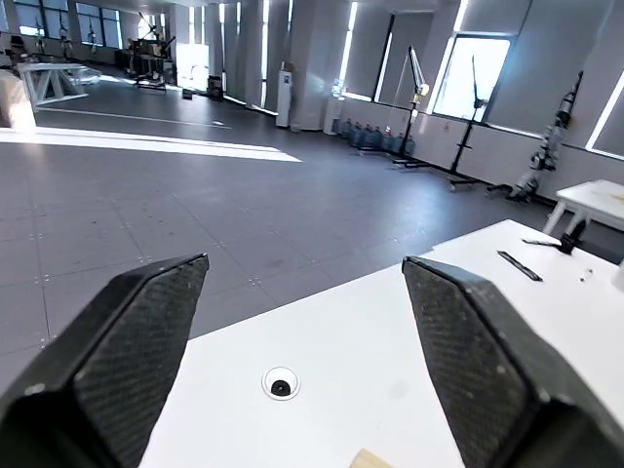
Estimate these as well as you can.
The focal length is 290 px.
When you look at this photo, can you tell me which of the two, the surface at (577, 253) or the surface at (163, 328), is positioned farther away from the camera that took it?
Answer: the surface at (577, 253)
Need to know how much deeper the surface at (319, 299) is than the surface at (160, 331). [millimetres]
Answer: 544 mm
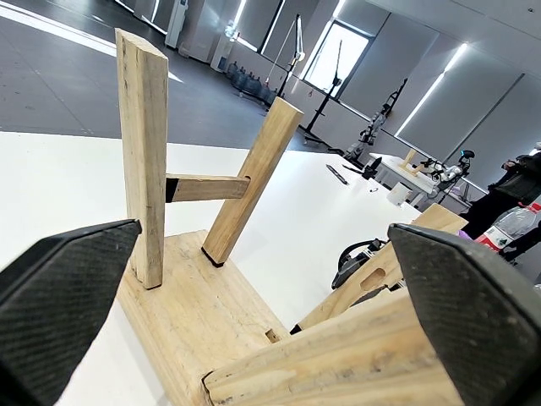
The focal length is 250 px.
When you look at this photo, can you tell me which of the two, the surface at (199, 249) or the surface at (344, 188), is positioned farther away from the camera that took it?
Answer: the surface at (344, 188)
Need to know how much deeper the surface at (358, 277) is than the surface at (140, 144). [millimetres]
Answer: 139 mm
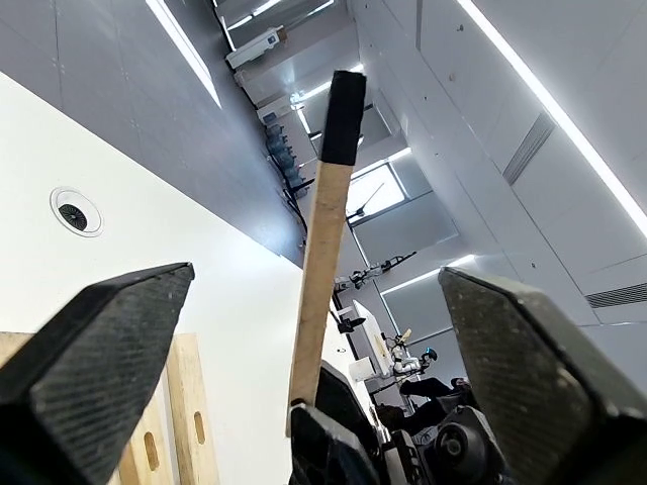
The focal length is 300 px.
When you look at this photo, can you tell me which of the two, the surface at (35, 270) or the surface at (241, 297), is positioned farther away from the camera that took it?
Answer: the surface at (241, 297)
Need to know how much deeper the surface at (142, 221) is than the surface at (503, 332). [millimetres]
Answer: 354 mm
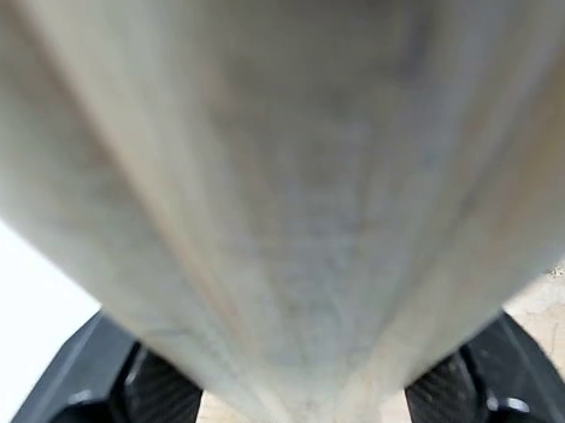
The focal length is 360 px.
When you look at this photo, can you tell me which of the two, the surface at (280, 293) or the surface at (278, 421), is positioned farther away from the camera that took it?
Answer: the surface at (278, 421)
